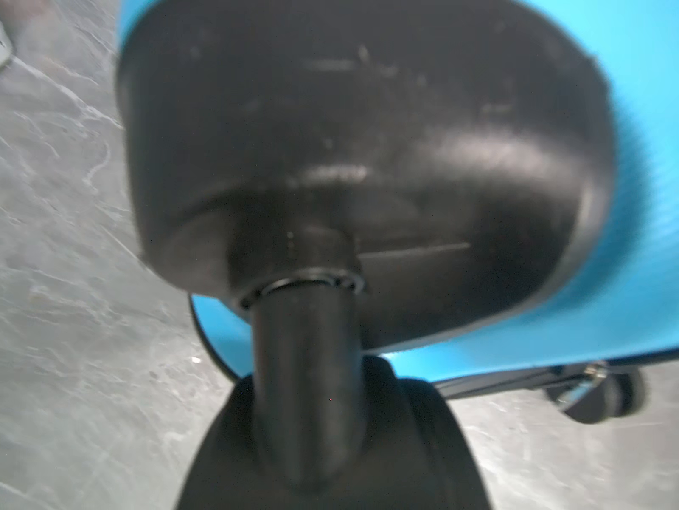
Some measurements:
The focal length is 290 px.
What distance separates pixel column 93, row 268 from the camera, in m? Pixel column 93, row 268 sits about 0.227 meters away.
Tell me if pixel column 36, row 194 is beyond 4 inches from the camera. Yes.
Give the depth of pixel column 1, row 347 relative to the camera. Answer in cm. I'd estimate 20.0 centimeters.
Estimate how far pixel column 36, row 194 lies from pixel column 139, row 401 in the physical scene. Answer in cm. That's roughly 18.3 centimeters.
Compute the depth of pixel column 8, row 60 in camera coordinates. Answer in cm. That's 26.4 centimeters.
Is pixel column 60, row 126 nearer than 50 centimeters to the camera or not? Yes.
